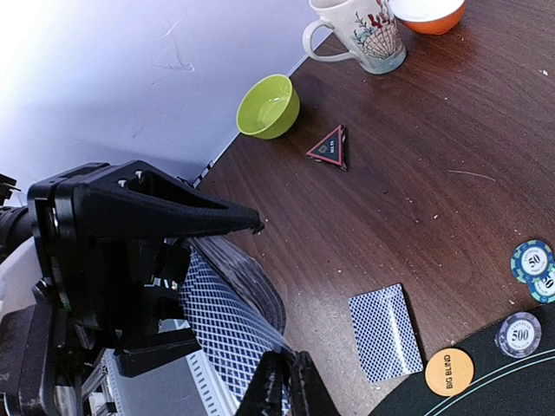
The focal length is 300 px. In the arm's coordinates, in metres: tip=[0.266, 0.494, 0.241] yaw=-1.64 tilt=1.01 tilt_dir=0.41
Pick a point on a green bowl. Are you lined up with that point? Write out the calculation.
Green bowl: at (269, 108)
Going straight down, the gripper lands at: (286, 363)
Offset right in the image ≈ -0.169 m
Offset up in the image ≈ 0.366 m
Image right, in the arm's axes = (cos(yaw), sin(yaw)) = (cos(-1.64), sin(-1.64)) = (-0.069, -0.998)
Image up, in the arm's axes = (-sin(yaw), cos(yaw)) = (0.998, -0.069)
Move = offset right × image right + offset up × image up = -0.169 × (-0.069, -0.998) + 0.366 × (0.998, -0.069) = (0.377, 0.143) m
Target = tip + move = (0.266, 0.494) + (0.377, 0.143) = (0.643, 0.637) m
Distance to move = √(0.377² + 0.143²) = 0.403 m
Lined up (within 0.02 m)? 0.403 ≥ 0.02, so no
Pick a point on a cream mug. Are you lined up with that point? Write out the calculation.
Cream mug: at (362, 23)
Going straight down, the gripper lands at: (286, 363)
Offset right in the image ≈ 0.039 m
Offset up in the image ≈ 0.333 m
Image right, in the arm's axes = (cos(yaw), sin(yaw)) = (cos(-1.64), sin(-1.64)) = (-0.069, -0.998)
Image up, in the arm's axes = (-sin(yaw), cos(yaw)) = (0.998, -0.069)
Move = offset right × image right + offset up × image up = 0.039 × (-0.069, -0.998) + 0.333 × (0.998, -0.069) = (0.330, -0.062) m
Target = tip + move = (0.266, 0.494) + (0.330, -0.062) = (0.596, 0.432) m
Distance to move = √(0.330² + (-0.062)²) = 0.336 m
Lined up (within 0.02 m)? 0.336 ≥ 0.02, so no
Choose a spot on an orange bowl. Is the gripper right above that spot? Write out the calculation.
Orange bowl: at (436, 25)
Going straight down, the gripper lands at: (286, 363)
Offset right in the image ≈ 0.128 m
Offset up in the image ≈ 0.350 m
Image right, in the arm's axes = (cos(yaw), sin(yaw)) = (cos(-1.64), sin(-1.64)) = (-0.069, -0.998)
Image up, in the arm's axes = (-sin(yaw), cos(yaw)) = (0.998, -0.069)
Move = offset right × image right + offset up × image up = 0.128 × (-0.069, -0.998) + 0.350 × (0.998, -0.069) = (0.340, -0.152) m
Target = tip + move = (0.266, 0.494) + (0.340, -0.152) = (0.606, 0.342) m
Distance to move = √(0.340² + (-0.152)²) = 0.372 m
Lined up (within 0.02 m)? 0.372 ≥ 0.02, so no
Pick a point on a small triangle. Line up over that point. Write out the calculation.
Small triangle: at (328, 151)
Going straight down, the gripper lands at: (286, 363)
Offset right in the image ≈ -0.076 m (as if seen from straight overhead; perspective puts the point's pixel right of the landing spot)
Offset up in the image ≈ 0.242 m
Image right, in the arm's axes = (cos(yaw), sin(yaw)) = (cos(-1.64), sin(-1.64)) = (-0.069, -0.998)
Image up, in the arm's axes = (-sin(yaw), cos(yaw)) = (0.998, -0.069)
Move = offset right × image right + offset up × image up = -0.076 × (-0.069, -0.998) + 0.242 × (0.998, -0.069) = (0.247, 0.059) m
Target = tip + move = (0.266, 0.494) + (0.247, 0.059) = (0.513, 0.553) m
Distance to move = √(0.247² + 0.059²) = 0.254 m
Lined up to begin with (within 0.02 m)? 0.254 ≥ 0.02, so no
